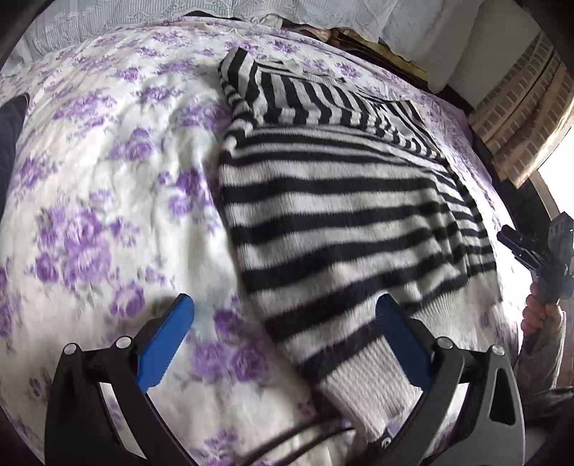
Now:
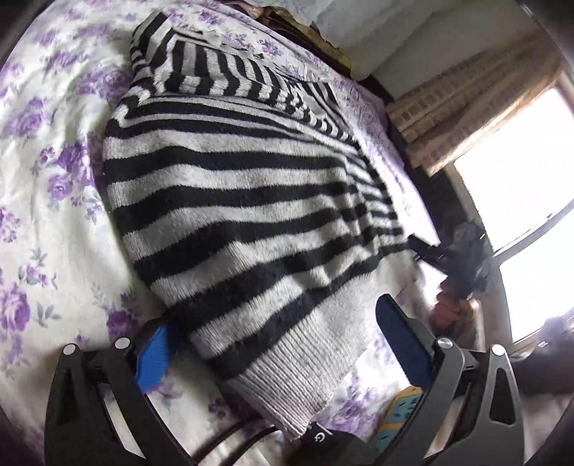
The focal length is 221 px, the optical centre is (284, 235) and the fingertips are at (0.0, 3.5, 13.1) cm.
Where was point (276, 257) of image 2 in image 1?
[375, 273]
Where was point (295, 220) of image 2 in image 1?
[393, 240]
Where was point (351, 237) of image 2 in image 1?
[442, 256]
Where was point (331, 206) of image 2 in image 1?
[424, 226]
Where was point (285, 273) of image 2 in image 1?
[380, 288]
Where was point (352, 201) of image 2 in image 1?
[443, 220]
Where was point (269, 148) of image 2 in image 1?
[367, 174]
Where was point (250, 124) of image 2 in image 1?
[347, 151]
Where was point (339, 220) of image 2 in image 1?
[431, 239]
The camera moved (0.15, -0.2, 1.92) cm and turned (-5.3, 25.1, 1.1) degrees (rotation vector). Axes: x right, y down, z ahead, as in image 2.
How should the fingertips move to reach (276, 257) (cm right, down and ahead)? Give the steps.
In image 1: (375, 273)
Lens distortion: small
Without the rotation = (375, 273) rotated by (5.3, -25.1, -1.1) degrees = (274, 249)
Parallax in y = 249 - 257 = -8 px, too small to triangulate
Estimated depth ≈ 13.3 cm
Right of the camera = (x - centre x) · depth / focal length = (276 - 284) · 13.3 / 221 = -0.5 cm
Down from the camera = (y - centre y) · depth / focal length = (257 - 235) · 13.3 / 221 = 1.3 cm
From the fingertips = (right, down, depth) - fingertips = (-0.5, 1.3, 13.3) - (0.0, 3.5, 13.1) = (-0.5, -2.2, 0.2) cm
Between the fingers? no
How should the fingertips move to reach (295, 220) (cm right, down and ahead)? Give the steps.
In image 1: (393, 240)
Lens distortion: small
Without the rotation = (393, 240) rotated by (5.3, -25.1, -1.1) degrees = (288, 219)
Parallax in x = 288 - 295 = -7 px, too small to triangulate
Estimated depth ≈ 16.1 cm
Right of the camera = (x - centre x) · depth / focal length = (295 - 284) · 16.1 / 221 = 0.8 cm
Down from the camera = (y - centre y) · depth / focal length = (220 - 235) · 16.1 / 221 = -1.1 cm
From the fingertips = (right, down, depth) - fingertips = (0.8, -1.1, 16.1) - (0.0, 3.5, 13.1) = (0.8, -4.6, 3.0) cm
Between the fingers? no
